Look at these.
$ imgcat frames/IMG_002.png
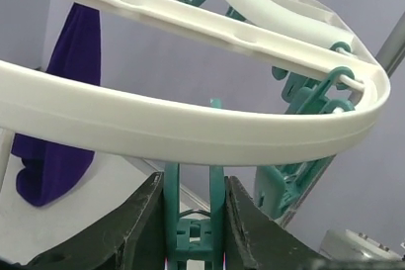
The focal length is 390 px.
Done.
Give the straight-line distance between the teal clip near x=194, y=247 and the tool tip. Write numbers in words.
three centimetres
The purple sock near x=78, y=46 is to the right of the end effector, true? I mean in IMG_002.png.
no
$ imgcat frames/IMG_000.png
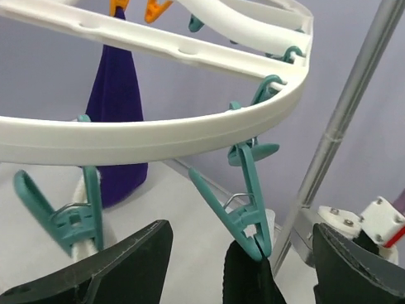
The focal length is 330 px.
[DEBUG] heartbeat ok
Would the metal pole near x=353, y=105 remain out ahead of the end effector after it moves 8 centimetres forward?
yes
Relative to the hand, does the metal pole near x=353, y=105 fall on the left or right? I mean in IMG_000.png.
right
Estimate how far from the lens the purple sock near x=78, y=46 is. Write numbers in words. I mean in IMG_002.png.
forty-eight centimetres
